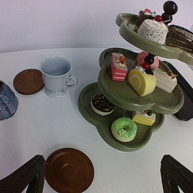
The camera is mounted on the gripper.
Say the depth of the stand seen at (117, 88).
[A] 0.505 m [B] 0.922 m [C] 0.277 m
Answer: C
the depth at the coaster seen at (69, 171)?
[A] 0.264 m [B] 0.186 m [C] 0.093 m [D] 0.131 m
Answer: A
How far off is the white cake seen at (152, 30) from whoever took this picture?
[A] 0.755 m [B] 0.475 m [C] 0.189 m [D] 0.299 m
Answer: C
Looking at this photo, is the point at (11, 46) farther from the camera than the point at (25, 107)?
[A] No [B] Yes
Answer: B
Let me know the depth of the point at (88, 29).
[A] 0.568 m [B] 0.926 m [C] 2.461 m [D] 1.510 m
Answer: A
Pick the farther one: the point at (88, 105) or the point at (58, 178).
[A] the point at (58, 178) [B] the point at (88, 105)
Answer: B
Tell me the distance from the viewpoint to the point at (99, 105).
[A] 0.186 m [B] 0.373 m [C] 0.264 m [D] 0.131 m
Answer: B
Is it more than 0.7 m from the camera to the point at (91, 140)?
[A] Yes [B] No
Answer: B
